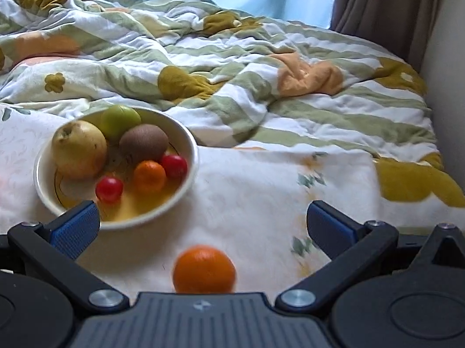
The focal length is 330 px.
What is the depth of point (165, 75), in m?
0.83
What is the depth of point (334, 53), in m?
1.04
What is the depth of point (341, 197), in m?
0.37
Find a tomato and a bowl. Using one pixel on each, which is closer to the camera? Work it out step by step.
Tomato: pixel (109, 188), depth ≈ 34.4 cm
Bowl: pixel (180, 136), depth ≈ 41.5 cm
Depths: 34.4 < 41.5
Closer: tomato
